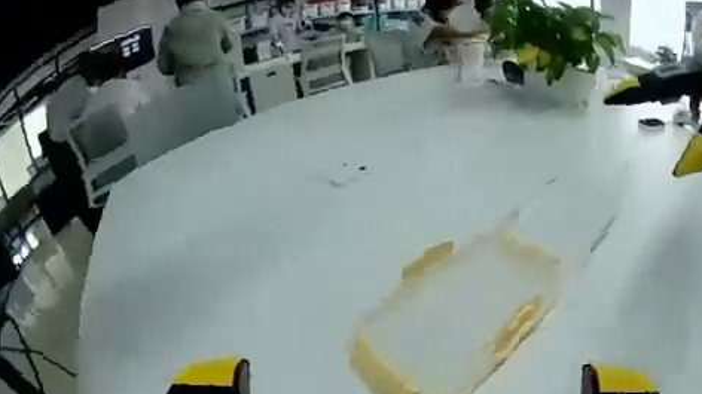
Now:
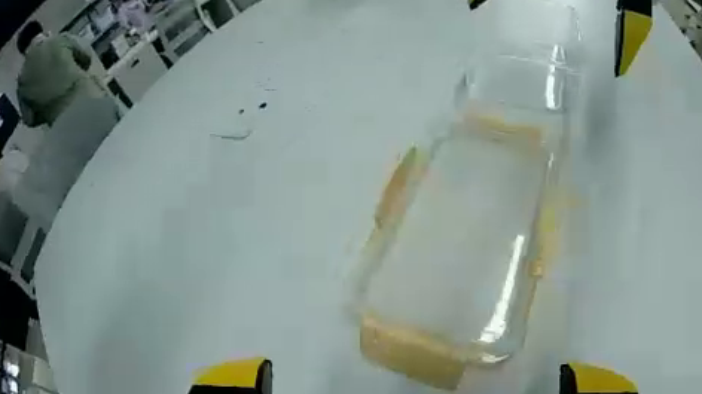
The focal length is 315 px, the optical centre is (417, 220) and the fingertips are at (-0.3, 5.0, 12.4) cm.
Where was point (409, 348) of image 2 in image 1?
[382, 370]
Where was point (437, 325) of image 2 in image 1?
[410, 364]
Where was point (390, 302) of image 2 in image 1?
[384, 336]
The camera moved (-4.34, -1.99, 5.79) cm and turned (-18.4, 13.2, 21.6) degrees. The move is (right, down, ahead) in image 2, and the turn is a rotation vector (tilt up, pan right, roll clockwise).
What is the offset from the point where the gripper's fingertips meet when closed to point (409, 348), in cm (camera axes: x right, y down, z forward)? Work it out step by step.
Match in image 1: (382, 370)
Lens distortion: too large to triangulate
Depth by eye ≈ 17.1 cm
Right of the camera ≈ -0.5 cm
Down from the camera ≈ 7.4 cm
From the fingertips = (right, down, depth) − fingertips = (-0.5, 7.4, 17.1) − (-0.3, 5.0, 12.4) = (-0.2, 2.4, 4.7) cm
Would closing now pinch that exact spot? no
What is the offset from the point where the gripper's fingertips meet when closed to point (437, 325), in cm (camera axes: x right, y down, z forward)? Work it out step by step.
Match in image 1: (410, 364)
Lens distortion: small
With the camera's turn undone = (410, 364) rotated by (18.4, -13.2, -21.6) degrees = (373, 263)
Disparity in x = 373 − 437 = -64 px
Pixels from centre = 373 − 417 = -44 px
Depth = (focal length × move right − pixels from centre × move ahead) ÷ disparity = (315 × (-4.34) − (-44) × 5.79) ÷ (-64) = (-1367.1 − (-254.76)) ÷ (-64) = -1112.34 ÷ (-64) = 17.4 cm
Right of the camera ≈ 1.2 cm
Down from the camera ≈ 6.1 cm
From the fingertips = (right, down, depth) − fingertips = (1.2, 6.1, 17.4) − (-0.3, 5.0, 12.4) = (1.5, 1.1, 5.0) cm
Would closing now pinch that exact spot? no
